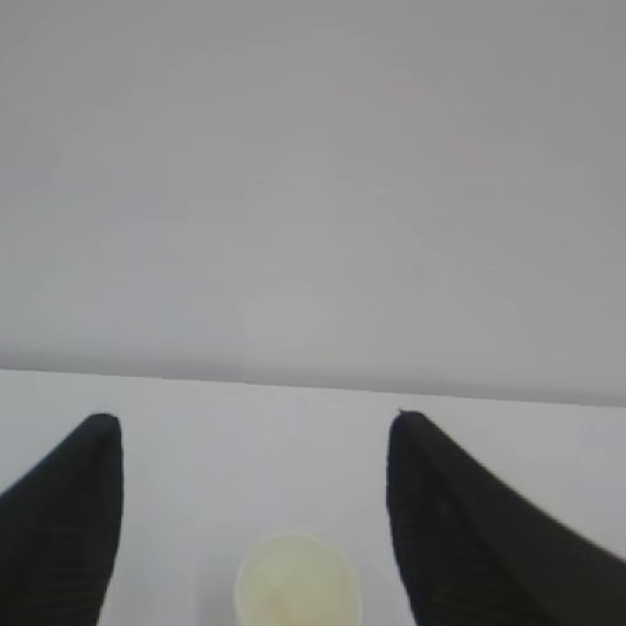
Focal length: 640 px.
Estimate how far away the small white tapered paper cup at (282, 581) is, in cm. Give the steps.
Physical size ~ 6.8 cm
Endpoints: (236, 581), (356, 581)
Apparent size = 356 - 236 = 120 px
Distance = focal length * physical size / apparent size = 640 * 6.8 / 120 = 36.3 cm
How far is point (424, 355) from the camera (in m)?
0.625
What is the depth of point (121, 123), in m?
0.495
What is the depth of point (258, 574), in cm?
36.5
